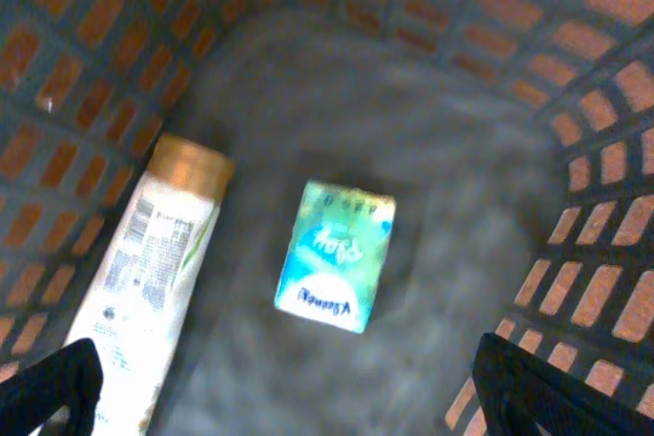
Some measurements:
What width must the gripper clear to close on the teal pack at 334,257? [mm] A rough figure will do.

roughly 53 mm

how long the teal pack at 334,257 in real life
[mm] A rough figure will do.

Around 77 mm, longest side.

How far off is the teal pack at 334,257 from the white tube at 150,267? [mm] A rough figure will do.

Roughly 106 mm in a straight line.

